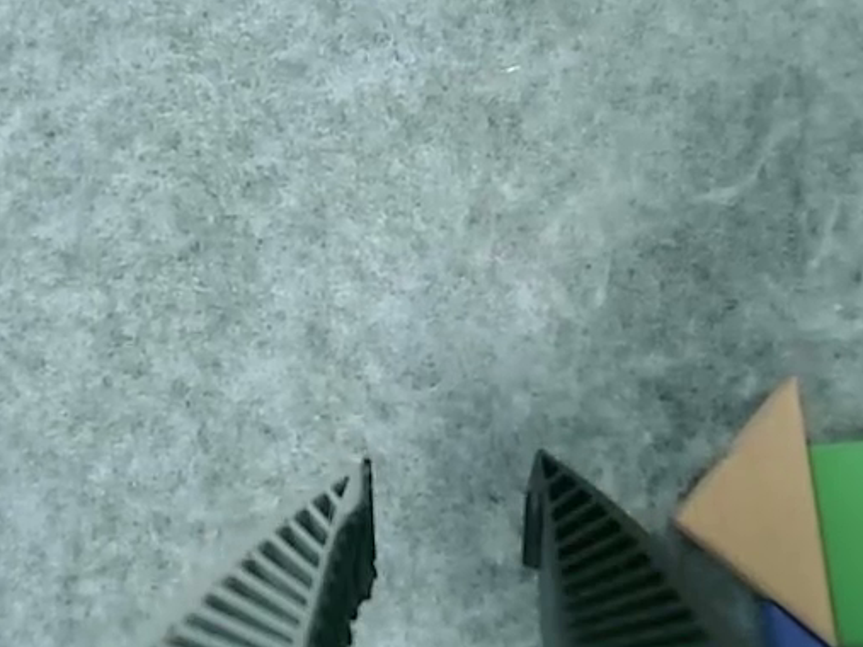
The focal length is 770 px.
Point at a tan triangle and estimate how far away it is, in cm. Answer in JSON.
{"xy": [753, 515], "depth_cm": 13.8}
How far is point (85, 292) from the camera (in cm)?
17.1
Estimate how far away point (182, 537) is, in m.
0.16
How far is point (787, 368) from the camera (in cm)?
15.2
